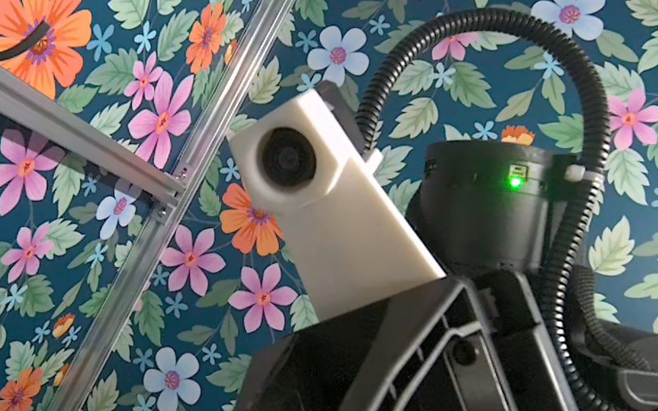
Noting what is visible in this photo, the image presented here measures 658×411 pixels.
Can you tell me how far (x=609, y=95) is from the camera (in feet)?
2.47

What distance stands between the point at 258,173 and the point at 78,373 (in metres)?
0.68

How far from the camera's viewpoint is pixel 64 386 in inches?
28.02

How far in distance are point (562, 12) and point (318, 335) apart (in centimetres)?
72.2

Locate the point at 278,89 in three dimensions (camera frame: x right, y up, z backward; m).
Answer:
(-0.085, 0.160, -0.802)

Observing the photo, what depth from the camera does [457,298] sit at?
16.6cm

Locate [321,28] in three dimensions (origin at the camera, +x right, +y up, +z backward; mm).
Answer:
(-20, 243, -811)

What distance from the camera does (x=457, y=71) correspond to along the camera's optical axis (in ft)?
2.55

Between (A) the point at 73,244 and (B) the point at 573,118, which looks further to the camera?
(B) the point at 573,118

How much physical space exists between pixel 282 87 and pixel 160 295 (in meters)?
0.34

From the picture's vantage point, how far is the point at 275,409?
0.16 metres

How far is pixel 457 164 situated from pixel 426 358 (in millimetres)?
126

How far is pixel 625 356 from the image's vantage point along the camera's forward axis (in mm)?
244

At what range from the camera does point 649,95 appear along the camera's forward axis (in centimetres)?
74.8

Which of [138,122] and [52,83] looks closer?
[52,83]

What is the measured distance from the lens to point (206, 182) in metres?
0.78

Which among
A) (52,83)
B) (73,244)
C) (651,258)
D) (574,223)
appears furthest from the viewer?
(651,258)

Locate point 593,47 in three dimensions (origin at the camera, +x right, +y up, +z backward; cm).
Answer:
(33.3, 18.9, -76.7)

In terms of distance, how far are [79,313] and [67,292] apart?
0.06 m

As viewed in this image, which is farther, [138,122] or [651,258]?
[651,258]

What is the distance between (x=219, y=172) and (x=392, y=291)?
623 millimetres

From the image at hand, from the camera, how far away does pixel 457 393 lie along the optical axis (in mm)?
157

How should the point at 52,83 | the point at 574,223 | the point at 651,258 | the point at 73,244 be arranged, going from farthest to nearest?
the point at 651,258, the point at 73,244, the point at 52,83, the point at 574,223
